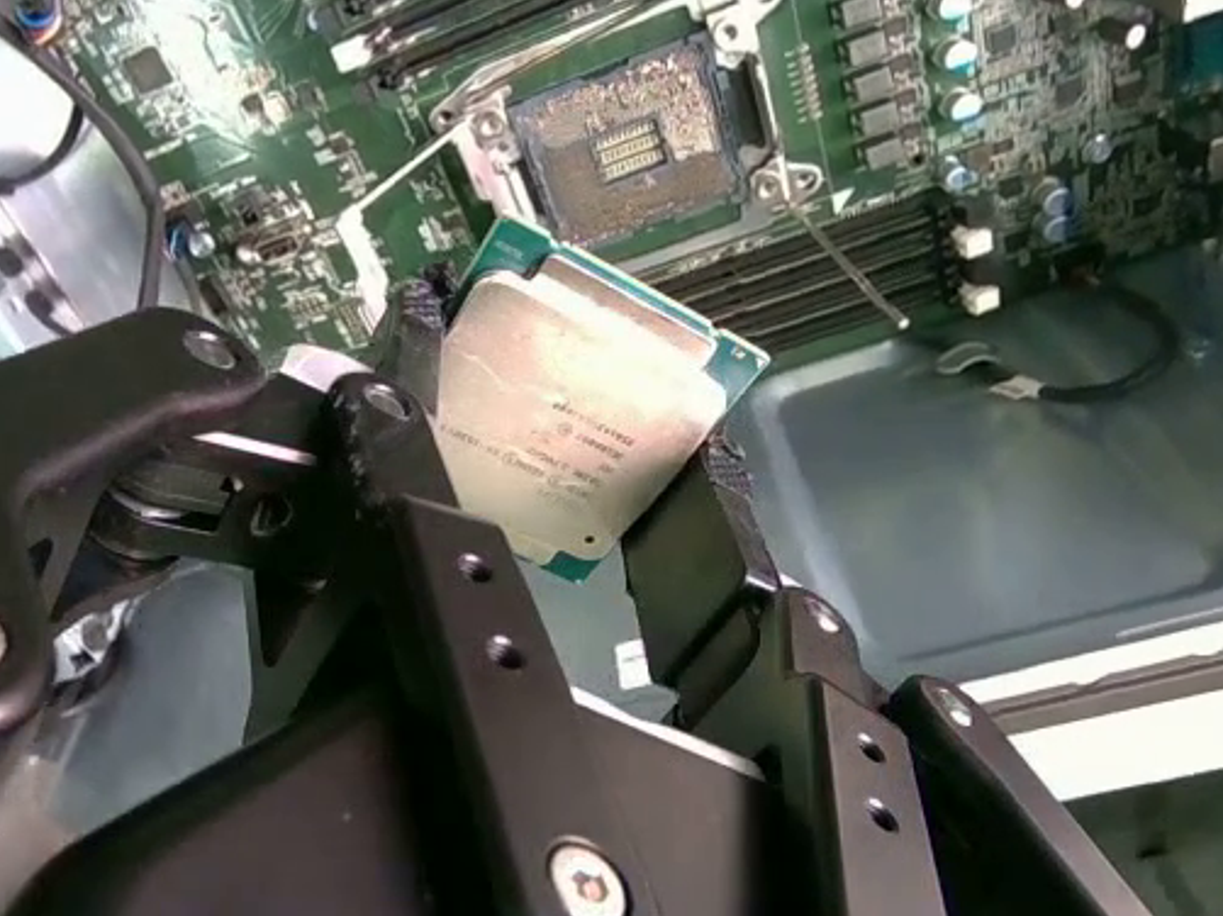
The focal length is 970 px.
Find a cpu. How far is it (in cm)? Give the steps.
Location: (578, 422)
Endpoints: (441, 340), (675, 471)
Size in the image = √((675 - 441)² + (471 - 340)²) = 268 px
True size ≈ 4.2 cm
Distance from the camera = focal length · true size / size in the image = 970 · 4.2 / 268 = 15.2 cm
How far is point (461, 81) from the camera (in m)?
0.27
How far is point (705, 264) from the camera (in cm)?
30.4
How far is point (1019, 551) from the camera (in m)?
0.24
